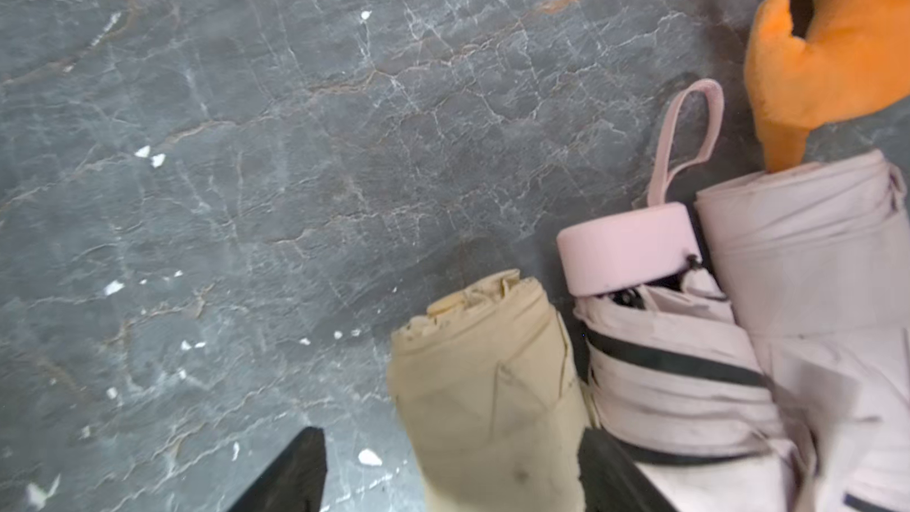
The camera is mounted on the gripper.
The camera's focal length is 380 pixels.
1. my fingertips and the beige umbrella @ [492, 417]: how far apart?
About 1.2 cm
